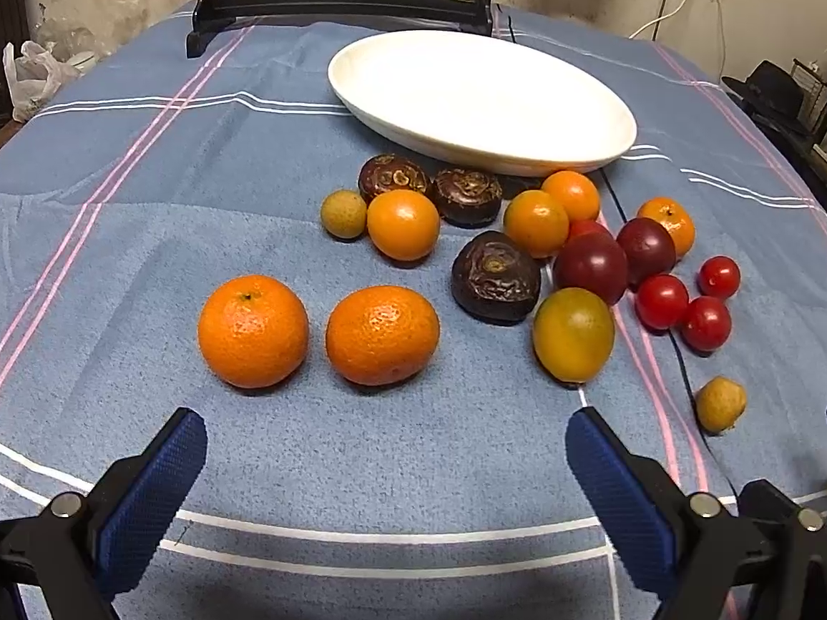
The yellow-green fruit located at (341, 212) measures 2.4 cm across.
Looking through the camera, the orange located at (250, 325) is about 15.6 cm away.
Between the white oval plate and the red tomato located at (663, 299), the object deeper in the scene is the white oval plate.
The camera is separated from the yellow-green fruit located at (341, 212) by 22.4 cm.
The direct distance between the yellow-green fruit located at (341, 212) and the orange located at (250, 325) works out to 9.1 cm.
